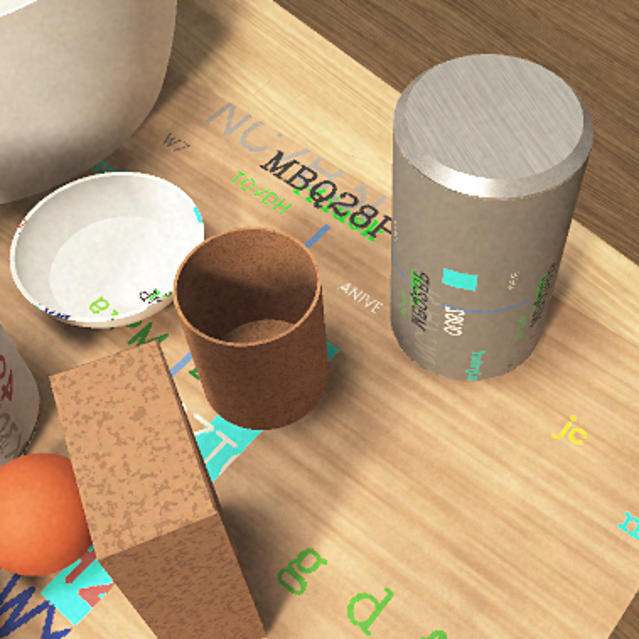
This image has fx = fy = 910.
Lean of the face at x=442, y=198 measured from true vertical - 0 deg
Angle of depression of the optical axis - 56 deg
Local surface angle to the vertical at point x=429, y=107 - 90 deg
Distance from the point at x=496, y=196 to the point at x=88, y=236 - 0.216 metres
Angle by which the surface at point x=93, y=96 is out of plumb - 11 deg
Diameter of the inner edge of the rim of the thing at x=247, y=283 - 0.051 metres
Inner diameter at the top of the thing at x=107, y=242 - 0.078 metres
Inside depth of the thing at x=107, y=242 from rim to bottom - 0.018 metres
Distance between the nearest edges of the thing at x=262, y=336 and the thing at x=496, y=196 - 0.030 metres
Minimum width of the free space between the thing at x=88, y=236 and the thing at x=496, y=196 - 0.082 metres
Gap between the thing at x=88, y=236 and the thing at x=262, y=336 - 0.018 metres
